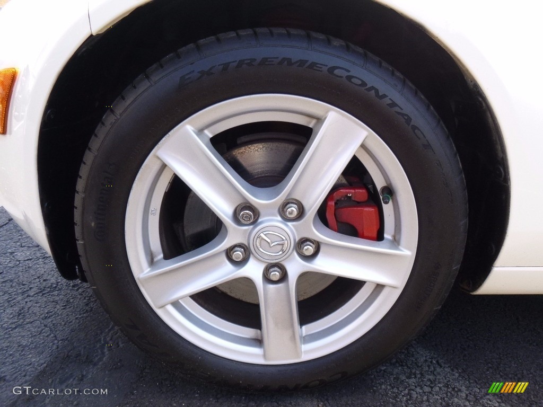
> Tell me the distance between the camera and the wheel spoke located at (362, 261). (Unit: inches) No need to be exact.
Around 40 in
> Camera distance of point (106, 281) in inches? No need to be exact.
Around 39 in
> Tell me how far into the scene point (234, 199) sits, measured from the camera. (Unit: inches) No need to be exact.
Around 39 in
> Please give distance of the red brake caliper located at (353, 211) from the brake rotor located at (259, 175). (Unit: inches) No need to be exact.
Around 7 in
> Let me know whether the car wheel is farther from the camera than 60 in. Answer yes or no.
No
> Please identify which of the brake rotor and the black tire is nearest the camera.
The black tire
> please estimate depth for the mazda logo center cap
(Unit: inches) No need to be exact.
Around 39 in
